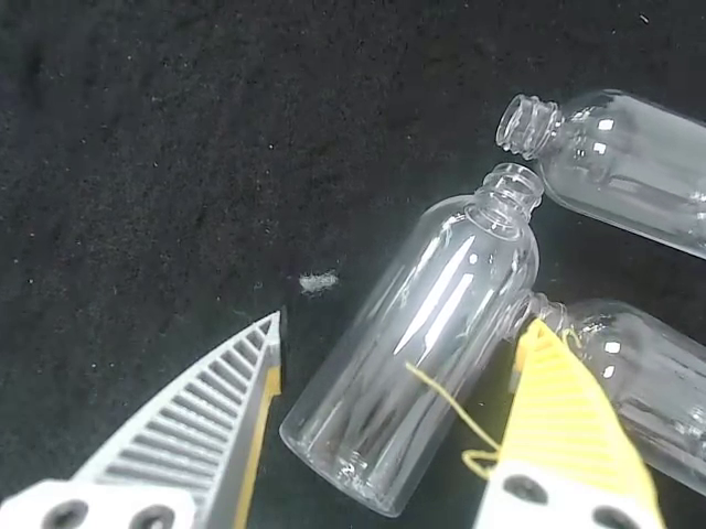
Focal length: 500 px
Prompt: Which is nearer to us in this shot, the uncapped bottle at pixel (430, 343) or the surface at (73, 176)?
Response: the uncapped bottle at pixel (430, 343)

Prompt: So how far away from us is the table at pixel (134, 132) in this picture? Roughly is fine.
Response: about 18 cm

Prompt: Find the depth of the surface at (440, 492). Roughly is fine.
Response: about 17 cm

Prompt: Determine whether the surface at (515, 22) is positioned farther from the camera than the surface at (293, 456).
Response: yes

Prompt: Estimate how far from the lens the surface at (74, 18) is. Roughly is fine.
Response: about 18 cm

Prompt: Given 8.7 cm, is the surface at (557, 241) nearer the camera than that?
Response: no

